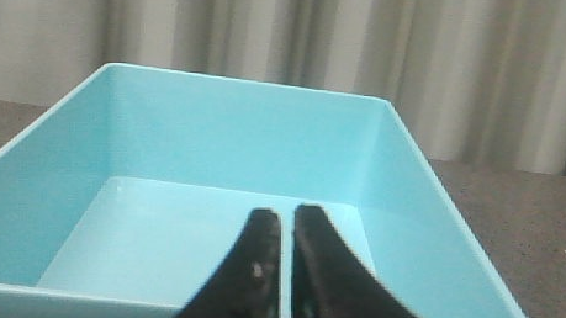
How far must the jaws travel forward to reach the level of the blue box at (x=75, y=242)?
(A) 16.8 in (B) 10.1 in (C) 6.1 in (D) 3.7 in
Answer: (B) 10.1 in
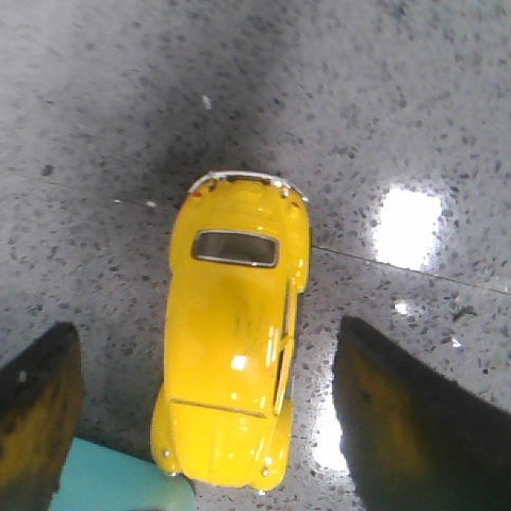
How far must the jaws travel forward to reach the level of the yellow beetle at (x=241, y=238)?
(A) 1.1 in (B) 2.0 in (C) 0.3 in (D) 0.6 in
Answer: (B) 2.0 in
